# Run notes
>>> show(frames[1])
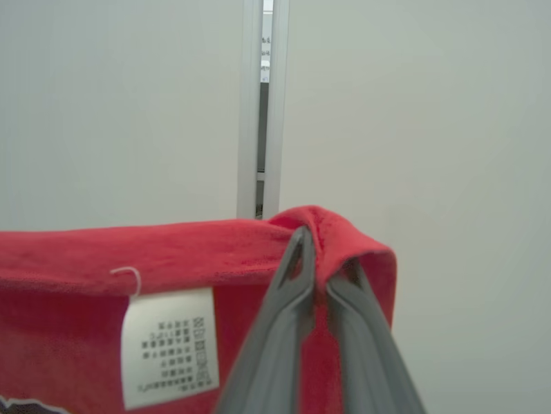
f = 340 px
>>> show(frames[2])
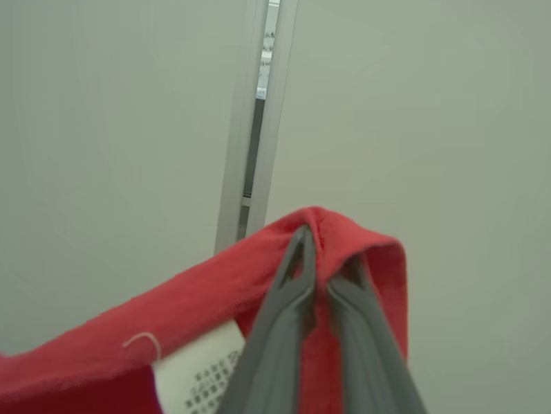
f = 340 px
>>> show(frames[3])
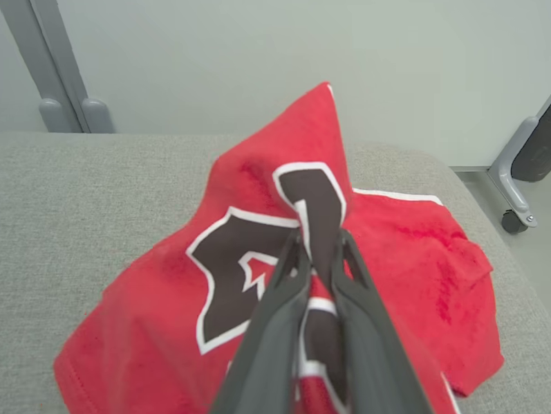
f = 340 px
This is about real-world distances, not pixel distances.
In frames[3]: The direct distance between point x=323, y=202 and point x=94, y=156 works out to three hundred twenty-one millimetres.
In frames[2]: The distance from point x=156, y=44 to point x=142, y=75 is sixty-two millimetres.
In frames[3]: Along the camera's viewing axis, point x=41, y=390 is two hundred six millimetres out.
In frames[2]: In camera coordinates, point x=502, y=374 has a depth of five hundred seventy-nine millimetres.
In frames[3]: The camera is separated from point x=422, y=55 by six hundred twenty-two millimetres.
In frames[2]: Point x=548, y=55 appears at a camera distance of five hundred forty-six millimetres.
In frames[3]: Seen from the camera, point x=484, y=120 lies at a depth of seven hundred fifty-three millimetres.
